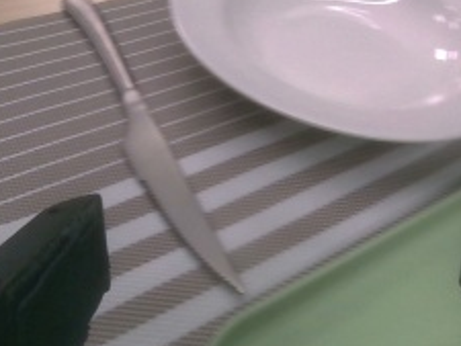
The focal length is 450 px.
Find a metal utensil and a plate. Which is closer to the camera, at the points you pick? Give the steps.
Metal utensil: at (146, 146), depth ≈ 22.0 cm
Plate: at (351, 31), depth ≈ 29.7 cm
Comparison: 22.0 < 29.7
Closer: metal utensil
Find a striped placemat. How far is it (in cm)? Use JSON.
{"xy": [304, 189], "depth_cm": 21.4}
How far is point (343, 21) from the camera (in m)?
0.30
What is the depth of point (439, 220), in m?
0.20
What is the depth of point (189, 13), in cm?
24.1
